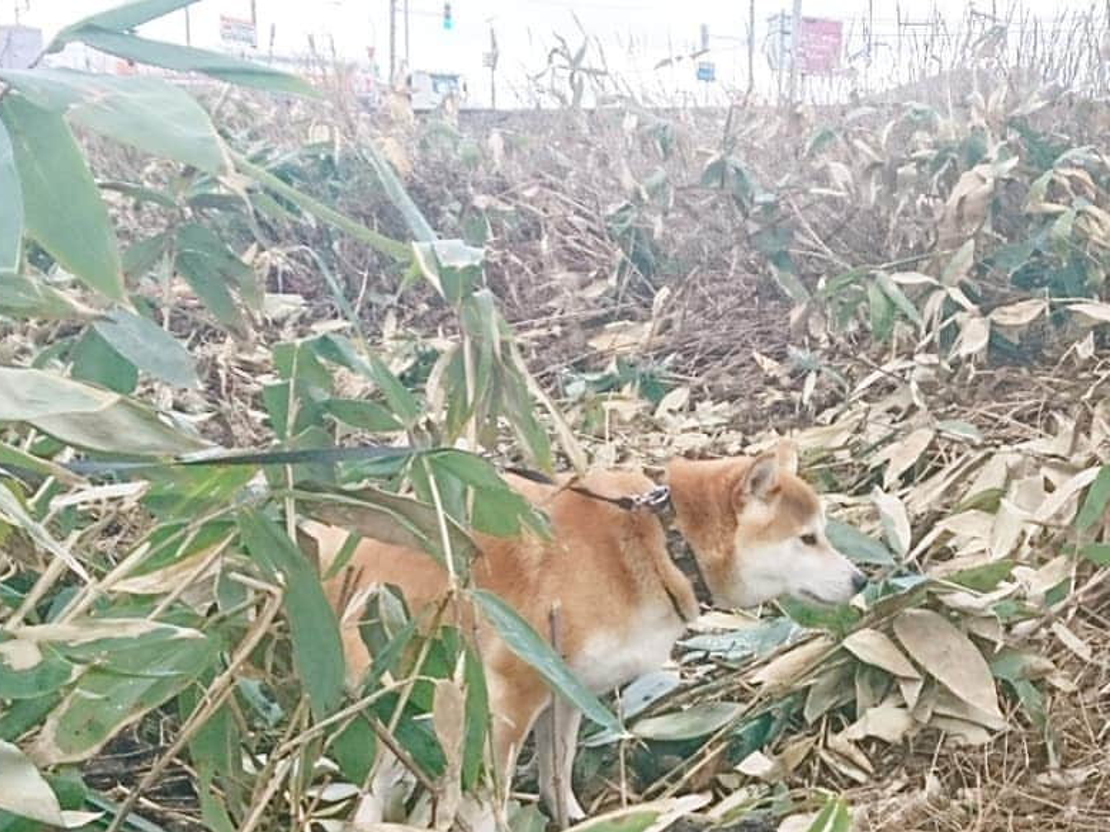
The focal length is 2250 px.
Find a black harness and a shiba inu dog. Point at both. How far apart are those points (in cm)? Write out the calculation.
Black harness: pixel (661, 513), depth ~ 252.6 cm
Shiba inu dog: pixel (602, 592), depth ~ 247.9 cm
Gap across the image ~ 11.5 cm
Depth gap = 252.6 - 247.9 = 4.7 cm
Straight-line distance = sqrt(gap across the image**2 + depth gap**2) = sqrt(11.5**2 + 4.7**2) = 12.4 cm
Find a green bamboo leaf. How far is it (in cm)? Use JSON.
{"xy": [52, 408], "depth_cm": 149.5}
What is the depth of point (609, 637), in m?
2.486
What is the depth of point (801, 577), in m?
2.587
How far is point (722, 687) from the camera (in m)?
2.636
